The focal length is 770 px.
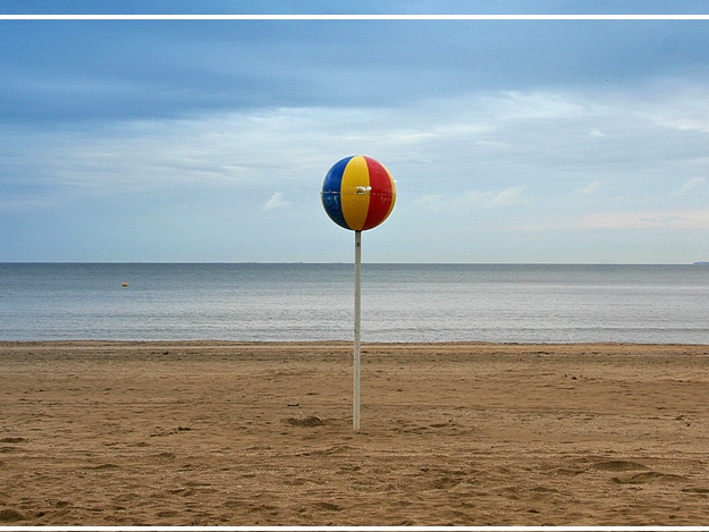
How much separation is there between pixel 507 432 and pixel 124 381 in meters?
6.52

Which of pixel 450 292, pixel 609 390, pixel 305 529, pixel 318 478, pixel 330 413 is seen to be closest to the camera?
pixel 305 529

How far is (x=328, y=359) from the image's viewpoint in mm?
15177

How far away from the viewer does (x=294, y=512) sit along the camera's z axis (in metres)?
5.35

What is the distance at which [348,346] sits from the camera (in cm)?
1864

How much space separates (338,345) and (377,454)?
12.4 m

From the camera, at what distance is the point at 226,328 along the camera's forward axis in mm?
29430

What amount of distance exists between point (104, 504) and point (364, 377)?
7.01m

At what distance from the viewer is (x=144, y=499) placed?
18.5ft

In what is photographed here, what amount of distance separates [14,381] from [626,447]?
9117 mm

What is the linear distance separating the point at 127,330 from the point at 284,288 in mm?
44105

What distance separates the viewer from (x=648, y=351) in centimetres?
1740

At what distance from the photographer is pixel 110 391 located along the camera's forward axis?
10.9 meters

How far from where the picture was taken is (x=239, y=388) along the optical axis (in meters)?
11.1

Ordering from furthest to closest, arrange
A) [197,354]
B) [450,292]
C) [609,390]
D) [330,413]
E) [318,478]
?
1. [450,292]
2. [197,354]
3. [609,390]
4. [330,413]
5. [318,478]

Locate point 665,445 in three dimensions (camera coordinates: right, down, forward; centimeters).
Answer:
(300, 173, 736)

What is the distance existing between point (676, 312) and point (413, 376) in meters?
29.4

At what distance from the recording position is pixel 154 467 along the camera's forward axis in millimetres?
6523

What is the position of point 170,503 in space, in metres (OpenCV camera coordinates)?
(-1.34, 1.72, 5.56)

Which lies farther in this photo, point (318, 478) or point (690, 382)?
point (690, 382)

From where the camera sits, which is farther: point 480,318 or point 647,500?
point 480,318

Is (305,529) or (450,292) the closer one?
(305,529)

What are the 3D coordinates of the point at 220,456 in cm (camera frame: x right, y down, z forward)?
(-121, 172, 691)
